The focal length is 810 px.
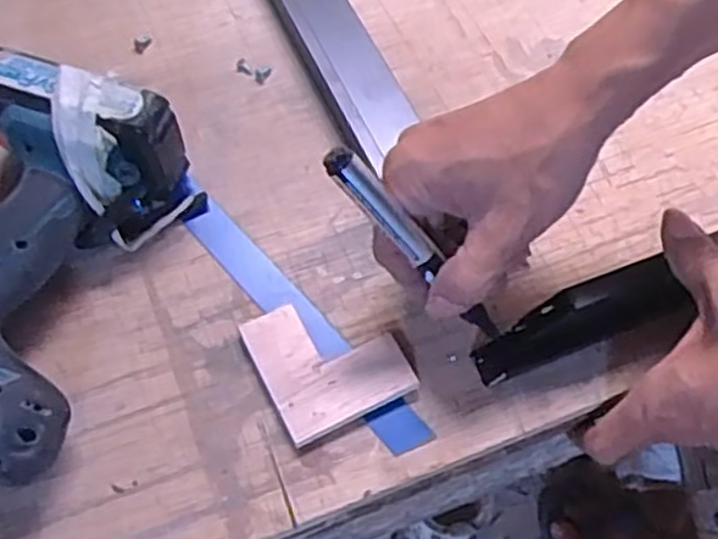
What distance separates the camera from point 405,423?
41.7 centimetres

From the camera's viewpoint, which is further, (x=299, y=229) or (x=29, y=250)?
(x=299, y=229)

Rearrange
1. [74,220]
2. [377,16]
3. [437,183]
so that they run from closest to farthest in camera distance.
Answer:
1. [437,183]
2. [74,220]
3. [377,16]

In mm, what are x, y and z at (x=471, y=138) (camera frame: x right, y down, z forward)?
(52, -60, 370)

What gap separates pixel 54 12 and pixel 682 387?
0.460 m

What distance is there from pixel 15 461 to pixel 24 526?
0.139ft

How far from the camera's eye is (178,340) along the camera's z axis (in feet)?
1.417

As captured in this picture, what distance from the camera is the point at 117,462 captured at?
39.8 centimetres

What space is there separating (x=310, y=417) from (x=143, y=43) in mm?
283

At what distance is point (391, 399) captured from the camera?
41.6 centimetres

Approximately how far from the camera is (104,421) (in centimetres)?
40.7

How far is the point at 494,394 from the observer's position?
426 mm

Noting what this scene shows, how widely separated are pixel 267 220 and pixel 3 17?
24.3 cm

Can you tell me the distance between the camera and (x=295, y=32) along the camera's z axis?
535 millimetres

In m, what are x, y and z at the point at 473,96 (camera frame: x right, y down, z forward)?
(0.076, -0.114, 0.533)

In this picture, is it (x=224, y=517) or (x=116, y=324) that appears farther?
(x=116, y=324)

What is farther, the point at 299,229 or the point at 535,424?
the point at 299,229

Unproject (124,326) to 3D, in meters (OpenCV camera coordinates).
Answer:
(-0.126, 0.031, 0.434)

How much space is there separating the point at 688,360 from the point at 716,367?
0.048ft

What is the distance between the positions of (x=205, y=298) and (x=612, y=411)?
226mm

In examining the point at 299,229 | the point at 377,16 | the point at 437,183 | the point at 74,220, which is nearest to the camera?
the point at 437,183

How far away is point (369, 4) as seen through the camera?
565 mm

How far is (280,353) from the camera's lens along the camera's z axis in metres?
0.422
